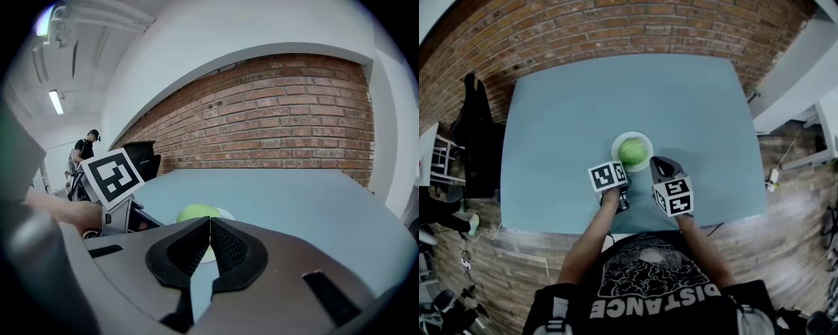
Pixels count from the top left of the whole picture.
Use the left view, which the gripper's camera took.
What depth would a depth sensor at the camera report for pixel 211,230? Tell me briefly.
Somewhere near 9.8 cm.

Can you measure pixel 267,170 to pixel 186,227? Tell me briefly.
Around 54.2 cm.

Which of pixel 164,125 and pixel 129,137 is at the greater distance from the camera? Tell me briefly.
Probably pixel 129,137.

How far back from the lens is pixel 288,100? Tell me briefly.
About 37.6 cm.

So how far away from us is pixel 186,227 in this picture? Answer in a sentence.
Its depth is about 8.0 cm.

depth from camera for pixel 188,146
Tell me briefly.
Depth: 77.3 cm.

